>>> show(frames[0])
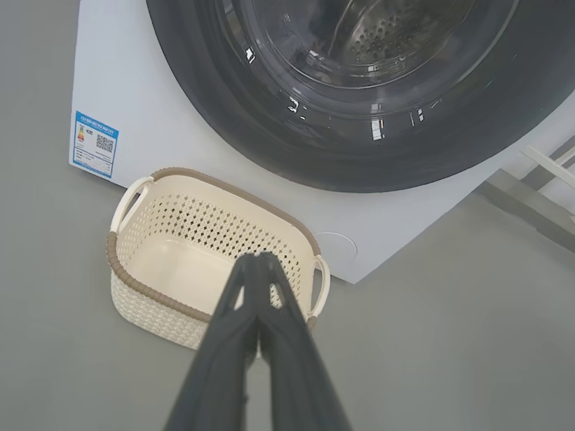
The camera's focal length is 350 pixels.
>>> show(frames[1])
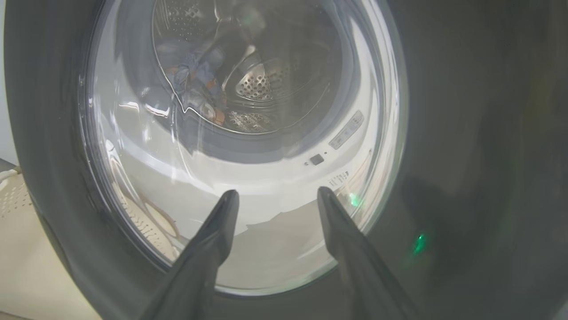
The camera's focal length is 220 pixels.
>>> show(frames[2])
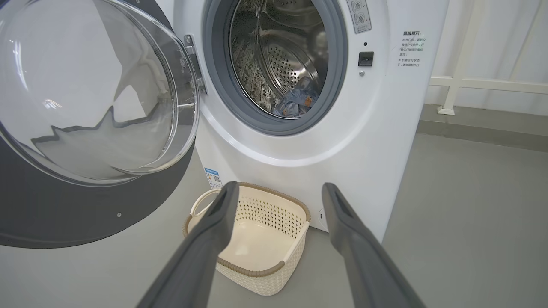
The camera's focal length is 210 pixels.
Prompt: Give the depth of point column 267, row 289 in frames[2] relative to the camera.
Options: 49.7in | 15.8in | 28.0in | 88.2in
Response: 15.8in

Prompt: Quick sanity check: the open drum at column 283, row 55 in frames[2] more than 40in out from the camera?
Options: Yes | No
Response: No

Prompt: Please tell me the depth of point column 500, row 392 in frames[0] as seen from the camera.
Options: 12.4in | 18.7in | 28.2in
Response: 28.2in

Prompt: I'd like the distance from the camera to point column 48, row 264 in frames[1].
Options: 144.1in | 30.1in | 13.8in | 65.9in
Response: 13.8in

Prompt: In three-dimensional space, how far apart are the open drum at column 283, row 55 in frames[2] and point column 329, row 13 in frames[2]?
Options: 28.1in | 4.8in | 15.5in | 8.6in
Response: 15.5in

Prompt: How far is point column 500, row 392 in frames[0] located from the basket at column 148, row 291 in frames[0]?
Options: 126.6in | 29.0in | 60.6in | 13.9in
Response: 29.0in

